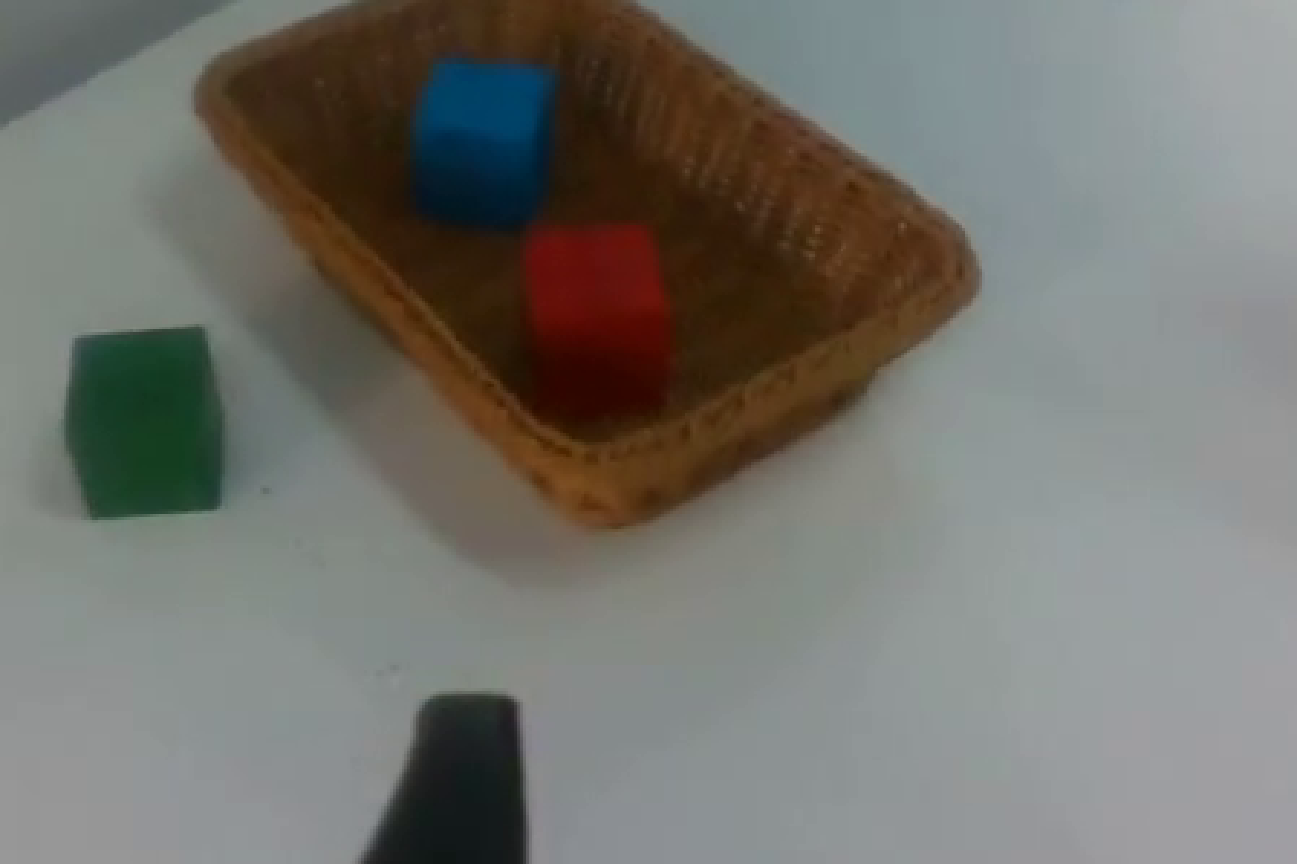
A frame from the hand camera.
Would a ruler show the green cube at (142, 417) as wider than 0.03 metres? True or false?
true
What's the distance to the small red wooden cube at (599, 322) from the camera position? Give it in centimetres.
63.0
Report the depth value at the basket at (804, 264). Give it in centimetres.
70.4
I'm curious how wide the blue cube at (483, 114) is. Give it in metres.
0.056
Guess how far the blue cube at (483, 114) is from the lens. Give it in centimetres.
71.8
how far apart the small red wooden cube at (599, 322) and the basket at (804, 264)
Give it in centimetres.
11.8
